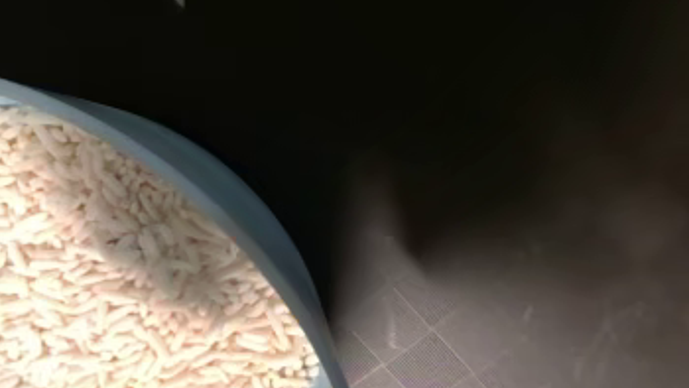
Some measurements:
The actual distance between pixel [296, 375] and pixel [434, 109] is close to 5.4 cm.
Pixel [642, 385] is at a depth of 12.4 cm.
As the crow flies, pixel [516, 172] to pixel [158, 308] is 6.8 cm.
